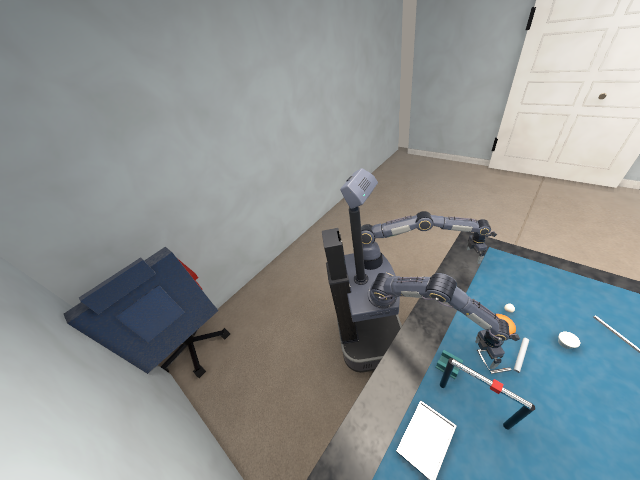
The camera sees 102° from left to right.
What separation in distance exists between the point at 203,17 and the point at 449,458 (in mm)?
2762

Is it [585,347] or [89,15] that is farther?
[89,15]

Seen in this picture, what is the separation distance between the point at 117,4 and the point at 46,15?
33.9 centimetres

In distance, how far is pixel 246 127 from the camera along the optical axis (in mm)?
2243

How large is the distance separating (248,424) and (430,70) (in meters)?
4.446

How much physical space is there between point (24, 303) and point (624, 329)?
267.0 centimetres

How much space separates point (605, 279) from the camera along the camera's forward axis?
4.625 feet

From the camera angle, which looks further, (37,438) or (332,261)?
(332,261)

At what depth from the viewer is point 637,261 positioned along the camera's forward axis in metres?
2.268

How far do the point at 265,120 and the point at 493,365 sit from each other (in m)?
2.404

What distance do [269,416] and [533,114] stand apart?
13.520 feet

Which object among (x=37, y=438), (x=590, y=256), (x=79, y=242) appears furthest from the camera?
(x=590, y=256)

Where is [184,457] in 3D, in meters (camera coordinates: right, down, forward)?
(-0.624, 1.002, 1.192)

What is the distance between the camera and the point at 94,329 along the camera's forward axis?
1.382 m

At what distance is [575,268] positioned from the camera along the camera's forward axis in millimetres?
1488

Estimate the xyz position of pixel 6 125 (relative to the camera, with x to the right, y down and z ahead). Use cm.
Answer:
(-154.0, -56.3, 127.1)

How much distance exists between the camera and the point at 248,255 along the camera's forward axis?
275.5cm

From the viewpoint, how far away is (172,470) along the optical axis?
1015 mm

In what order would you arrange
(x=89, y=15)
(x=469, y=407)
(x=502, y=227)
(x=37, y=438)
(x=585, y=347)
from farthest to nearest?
1. (x=502, y=227)
2. (x=89, y=15)
3. (x=585, y=347)
4. (x=469, y=407)
5. (x=37, y=438)

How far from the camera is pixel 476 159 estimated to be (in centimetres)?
378.2

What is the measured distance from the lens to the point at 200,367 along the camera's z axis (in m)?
2.189

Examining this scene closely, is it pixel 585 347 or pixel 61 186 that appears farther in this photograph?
pixel 61 186

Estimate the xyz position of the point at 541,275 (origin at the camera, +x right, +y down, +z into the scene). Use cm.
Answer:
(127.2, 20.4, 148.6)
